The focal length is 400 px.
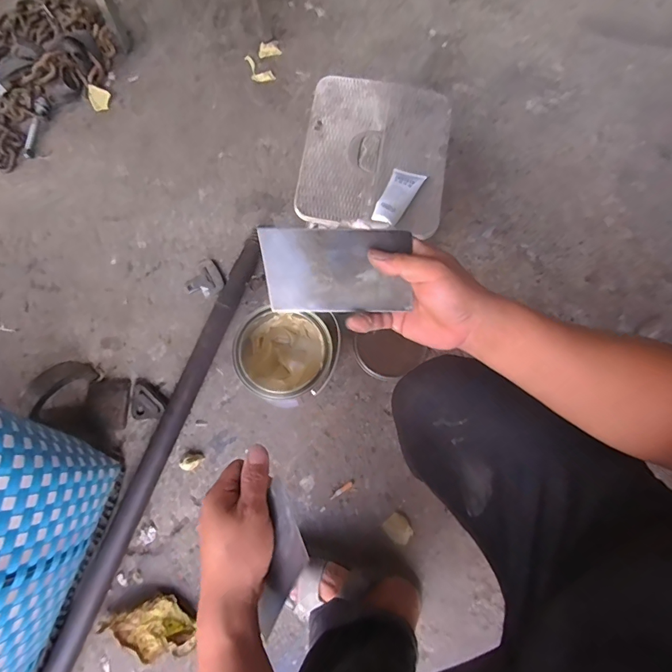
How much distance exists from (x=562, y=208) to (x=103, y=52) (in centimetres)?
111.8

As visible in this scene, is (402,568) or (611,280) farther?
(611,280)

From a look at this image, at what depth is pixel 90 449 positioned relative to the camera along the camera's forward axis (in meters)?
0.667

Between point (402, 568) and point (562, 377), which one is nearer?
point (562, 377)

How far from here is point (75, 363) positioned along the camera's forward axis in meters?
0.746

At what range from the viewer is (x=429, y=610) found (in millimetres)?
702

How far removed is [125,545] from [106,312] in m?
0.437

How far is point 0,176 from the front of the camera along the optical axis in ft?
2.833

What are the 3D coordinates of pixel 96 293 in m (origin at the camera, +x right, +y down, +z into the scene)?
(-0.484, -0.086, 0.808)

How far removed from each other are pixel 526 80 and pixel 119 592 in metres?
1.407

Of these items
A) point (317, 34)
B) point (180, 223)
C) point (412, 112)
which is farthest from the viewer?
point (317, 34)

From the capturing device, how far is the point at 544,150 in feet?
3.064

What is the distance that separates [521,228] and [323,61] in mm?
615

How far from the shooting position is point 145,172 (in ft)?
2.893

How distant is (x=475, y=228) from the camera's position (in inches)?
34.84

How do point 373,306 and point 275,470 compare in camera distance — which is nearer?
point 373,306

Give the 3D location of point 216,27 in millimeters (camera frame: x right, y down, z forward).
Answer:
(-299, -768, 996)

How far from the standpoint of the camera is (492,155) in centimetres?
91.0

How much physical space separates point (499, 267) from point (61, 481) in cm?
88.7

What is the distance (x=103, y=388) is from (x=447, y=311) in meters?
0.689

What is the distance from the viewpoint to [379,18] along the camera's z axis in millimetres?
1011

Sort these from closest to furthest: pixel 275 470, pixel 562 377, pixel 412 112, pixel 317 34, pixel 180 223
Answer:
pixel 562 377 < pixel 412 112 < pixel 275 470 < pixel 180 223 < pixel 317 34

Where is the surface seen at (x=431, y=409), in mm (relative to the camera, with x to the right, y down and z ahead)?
(112, 86, 467)
